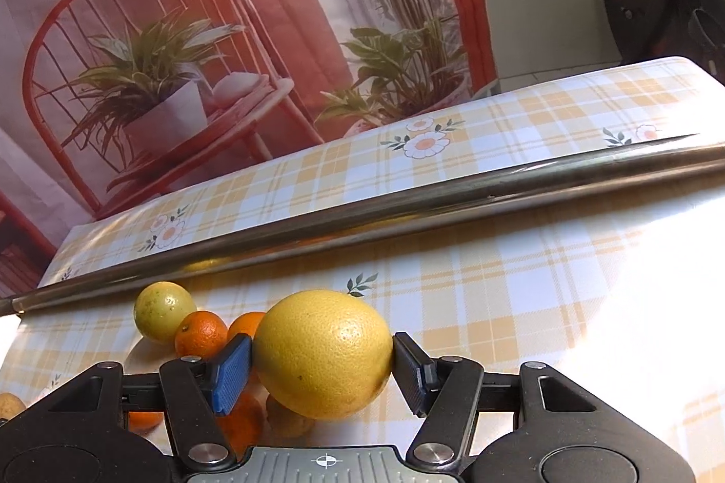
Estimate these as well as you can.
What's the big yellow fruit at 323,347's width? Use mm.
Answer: About 50 millimetres.
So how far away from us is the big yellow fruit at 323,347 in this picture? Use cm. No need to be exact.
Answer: About 12 centimetres.
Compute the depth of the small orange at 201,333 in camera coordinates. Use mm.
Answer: About 228 millimetres.
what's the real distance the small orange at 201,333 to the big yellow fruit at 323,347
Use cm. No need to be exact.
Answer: About 13 centimetres.
